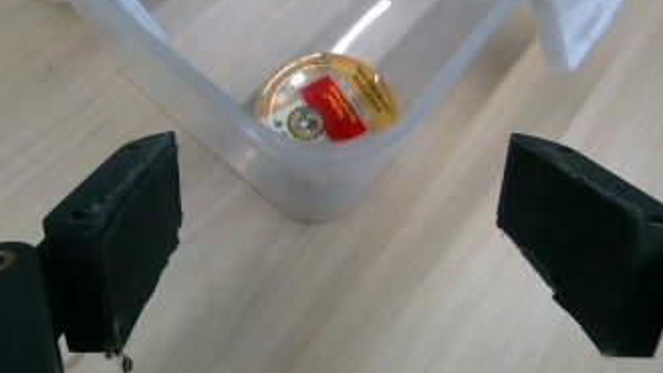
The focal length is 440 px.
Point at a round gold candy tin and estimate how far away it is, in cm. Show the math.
Pixel: (327, 101)
Opposite edges: (258, 97), (393, 97)
Size in the image = 393 − 258 = 135 px
Physical size ≈ 6.9 cm
Depth = focal length × physical size / size in the image = 440 × 6.9 / 135 = 22.5 cm
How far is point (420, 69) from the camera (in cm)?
25.7
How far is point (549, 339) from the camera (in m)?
0.198
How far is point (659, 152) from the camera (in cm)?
23.7
